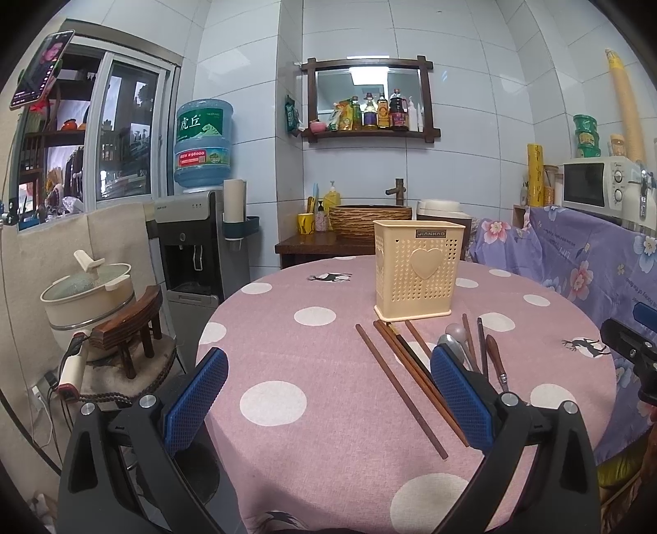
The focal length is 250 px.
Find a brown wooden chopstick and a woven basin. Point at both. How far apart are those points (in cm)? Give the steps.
Brown wooden chopstick: at (414, 410), depth ≈ 21.5 cm
Woven basin: at (350, 221), depth ≈ 101.8 cm
Difference across the image ≈ 35.6 cm
Depth difference = 101.8 - 21.5 = 80.3 cm
Total distance = sqrt(difference across the image^2 + depth difference^2) = sqrt(35.6^2 + 80.3^2) = 87.8 cm
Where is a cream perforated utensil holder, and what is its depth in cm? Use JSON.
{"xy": [418, 254], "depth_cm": 36.1}
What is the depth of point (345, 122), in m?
1.17
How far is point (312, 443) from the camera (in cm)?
18.5
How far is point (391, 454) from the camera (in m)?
0.17
